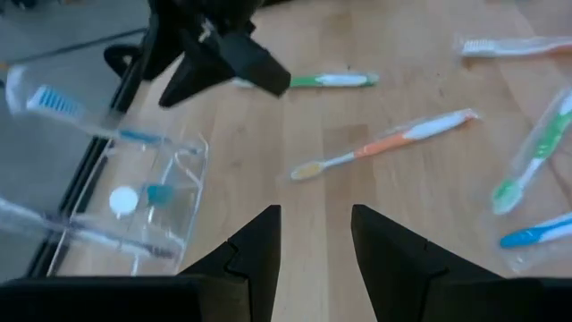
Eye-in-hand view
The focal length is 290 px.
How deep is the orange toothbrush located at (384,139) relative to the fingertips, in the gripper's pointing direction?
18.3 cm
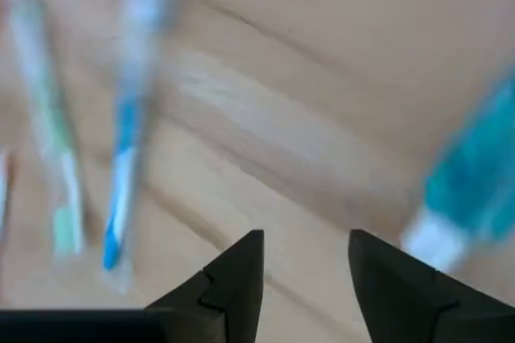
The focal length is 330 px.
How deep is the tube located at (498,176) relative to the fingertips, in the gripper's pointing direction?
3.3 cm
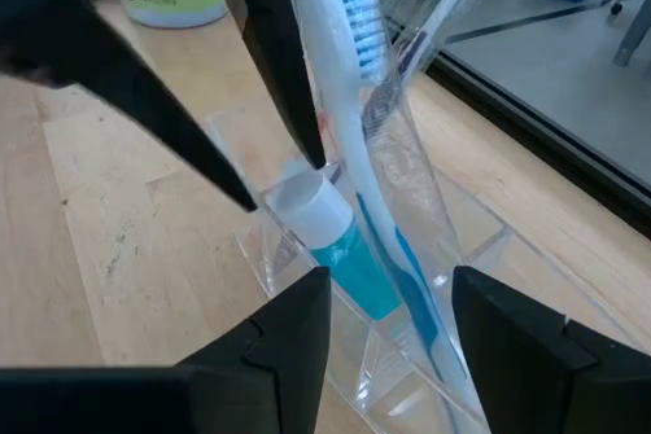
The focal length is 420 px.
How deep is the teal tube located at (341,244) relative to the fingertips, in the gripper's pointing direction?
5.4 cm
